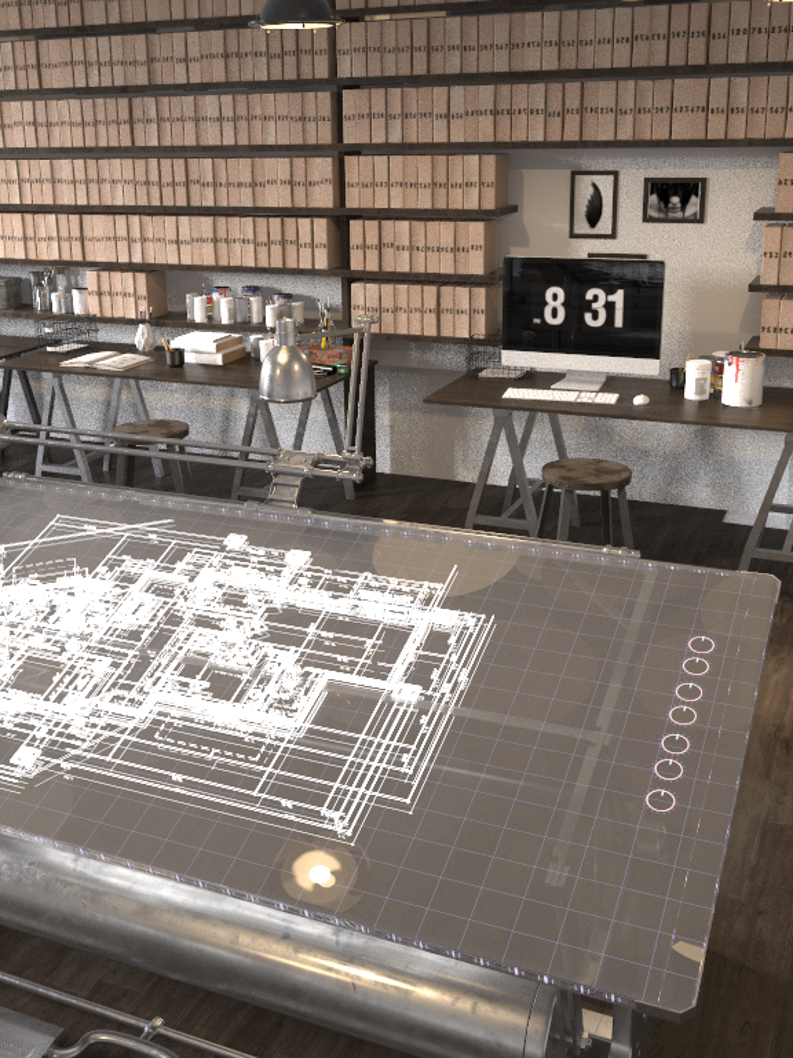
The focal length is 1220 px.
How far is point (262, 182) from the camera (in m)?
5.567
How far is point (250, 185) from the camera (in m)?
5.591
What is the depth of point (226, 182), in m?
5.652
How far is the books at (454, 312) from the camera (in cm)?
538.8
